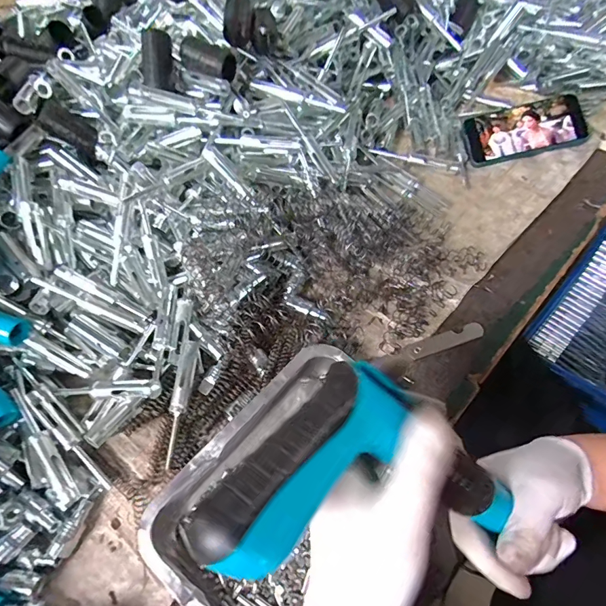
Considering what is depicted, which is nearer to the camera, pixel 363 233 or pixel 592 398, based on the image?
pixel 363 233

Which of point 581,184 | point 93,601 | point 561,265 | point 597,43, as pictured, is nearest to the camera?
point 93,601

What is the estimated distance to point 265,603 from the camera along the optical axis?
31.6 centimetres

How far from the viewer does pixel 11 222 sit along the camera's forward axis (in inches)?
20.12

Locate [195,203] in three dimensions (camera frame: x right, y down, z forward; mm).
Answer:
(-134, -123, 522)

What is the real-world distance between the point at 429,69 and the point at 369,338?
444 mm

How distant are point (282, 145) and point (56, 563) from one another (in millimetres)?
521

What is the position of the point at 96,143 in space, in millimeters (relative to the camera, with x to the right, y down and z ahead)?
(-258, -196, 531)

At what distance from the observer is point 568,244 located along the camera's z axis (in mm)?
483

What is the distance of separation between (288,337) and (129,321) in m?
0.18

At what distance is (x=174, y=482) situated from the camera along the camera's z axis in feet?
1.15

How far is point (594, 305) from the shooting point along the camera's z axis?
0.71 meters

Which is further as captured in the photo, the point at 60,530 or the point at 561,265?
the point at 561,265

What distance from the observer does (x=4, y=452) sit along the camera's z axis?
40.1 cm

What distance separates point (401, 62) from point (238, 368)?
0.50 metres

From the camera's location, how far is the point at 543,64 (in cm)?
60.3

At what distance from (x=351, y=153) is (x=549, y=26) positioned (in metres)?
0.39

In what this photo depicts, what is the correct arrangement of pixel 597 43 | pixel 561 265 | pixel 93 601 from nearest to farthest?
1. pixel 93 601
2. pixel 561 265
3. pixel 597 43

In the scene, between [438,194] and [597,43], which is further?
[597,43]

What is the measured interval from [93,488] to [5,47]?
0.58 metres

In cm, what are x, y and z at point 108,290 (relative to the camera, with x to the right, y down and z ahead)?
(-22.9, -1.1, 48.3)

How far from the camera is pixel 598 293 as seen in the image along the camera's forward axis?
0.71 metres

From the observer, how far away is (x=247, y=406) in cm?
37.9
